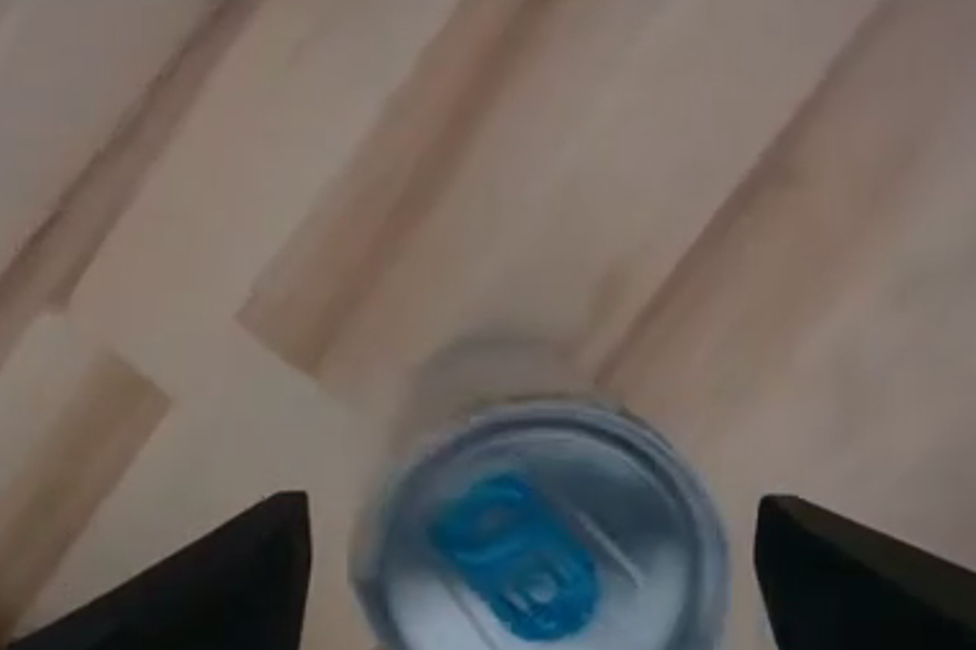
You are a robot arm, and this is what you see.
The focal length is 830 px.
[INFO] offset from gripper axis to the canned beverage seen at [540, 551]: left 0.1 in, then down 0.1 in
